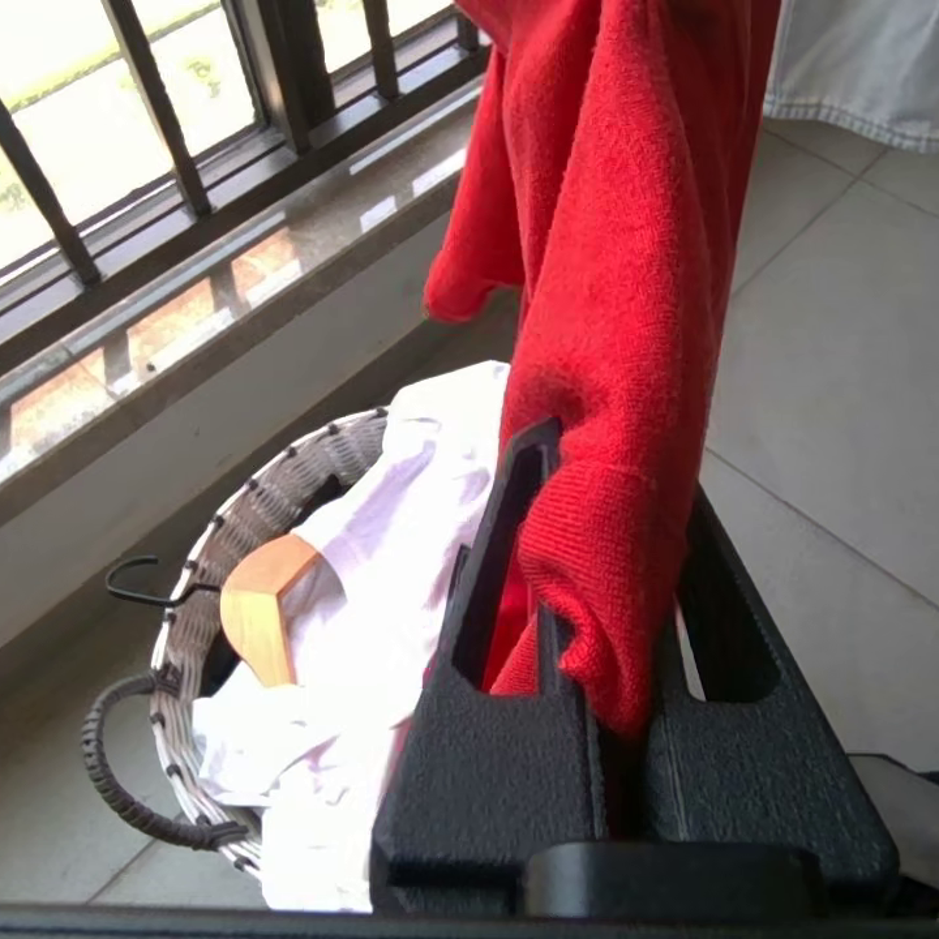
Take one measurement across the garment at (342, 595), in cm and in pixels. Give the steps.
Actual span ≈ 36.8 cm
Opposite edges: (262, 875), (401, 392)
Span in the image = sqrt((401 - 262)^2 + (875 - 392)^2) = 503 px
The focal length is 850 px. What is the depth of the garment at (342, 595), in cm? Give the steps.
Depth = focal length * actual span / span in the image = 850 * 36.8 / 503 = 62.2 cm
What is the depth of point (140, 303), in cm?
86.4
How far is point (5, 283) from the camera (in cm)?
79.8
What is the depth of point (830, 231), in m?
1.320
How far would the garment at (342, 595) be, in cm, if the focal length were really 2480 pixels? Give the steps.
Depth = focal length * actual span / span in the image = 2480 * 36.8 / 503 = 181.4 cm
